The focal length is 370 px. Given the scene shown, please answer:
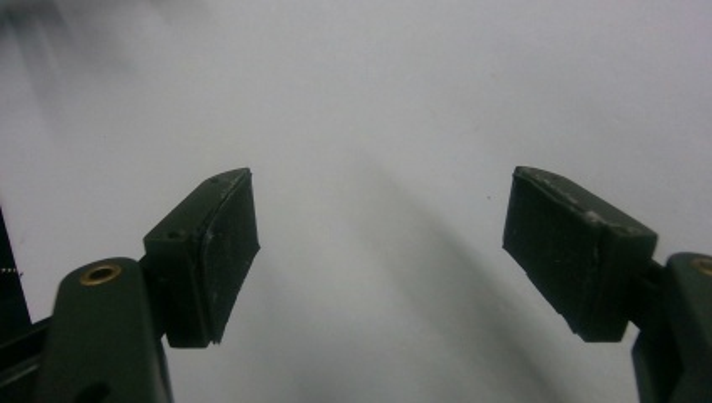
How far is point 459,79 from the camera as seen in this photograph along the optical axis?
0.17 metres

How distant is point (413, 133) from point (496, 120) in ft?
0.11

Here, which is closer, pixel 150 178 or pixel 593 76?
pixel 593 76

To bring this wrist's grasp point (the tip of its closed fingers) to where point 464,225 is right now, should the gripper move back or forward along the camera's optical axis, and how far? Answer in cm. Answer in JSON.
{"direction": "forward", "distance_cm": 2.5}

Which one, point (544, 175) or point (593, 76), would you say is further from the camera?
point (593, 76)

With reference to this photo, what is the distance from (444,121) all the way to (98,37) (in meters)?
0.25

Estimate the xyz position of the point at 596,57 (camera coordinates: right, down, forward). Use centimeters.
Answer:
(10.3, -6.1, 15.4)

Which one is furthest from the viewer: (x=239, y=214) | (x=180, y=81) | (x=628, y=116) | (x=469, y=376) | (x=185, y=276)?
(x=180, y=81)

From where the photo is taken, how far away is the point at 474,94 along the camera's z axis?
0.527ft

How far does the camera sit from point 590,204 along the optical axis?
7.8cm

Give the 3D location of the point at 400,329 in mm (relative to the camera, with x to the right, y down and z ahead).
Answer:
(16, 45, 128)

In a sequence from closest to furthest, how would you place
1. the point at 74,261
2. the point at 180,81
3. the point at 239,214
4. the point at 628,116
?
the point at 239,214, the point at 628,116, the point at 74,261, the point at 180,81

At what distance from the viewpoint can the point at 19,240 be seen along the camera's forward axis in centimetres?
19.1

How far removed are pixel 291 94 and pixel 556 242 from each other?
5.73 inches

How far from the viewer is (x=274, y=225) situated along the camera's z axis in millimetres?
158

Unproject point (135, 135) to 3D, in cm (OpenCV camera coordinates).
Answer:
(-12.3, -3.7, 20.2)

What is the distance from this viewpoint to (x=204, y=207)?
0.08 metres

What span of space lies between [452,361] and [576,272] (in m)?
0.06

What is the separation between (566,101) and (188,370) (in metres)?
0.18

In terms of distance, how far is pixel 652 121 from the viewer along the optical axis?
0.449 feet

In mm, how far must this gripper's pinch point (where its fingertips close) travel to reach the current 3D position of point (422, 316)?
40

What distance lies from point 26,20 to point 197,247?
13.70 inches

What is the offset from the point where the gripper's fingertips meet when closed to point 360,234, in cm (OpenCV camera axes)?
(-0.7, 0.7, 3.4)

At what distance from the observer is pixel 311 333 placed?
13.5 centimetres

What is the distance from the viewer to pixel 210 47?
8.57 inches

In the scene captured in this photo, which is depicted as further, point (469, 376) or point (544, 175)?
point (469, 376)

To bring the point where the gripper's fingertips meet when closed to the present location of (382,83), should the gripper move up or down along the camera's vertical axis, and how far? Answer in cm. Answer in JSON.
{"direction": "up", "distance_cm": 6.3}
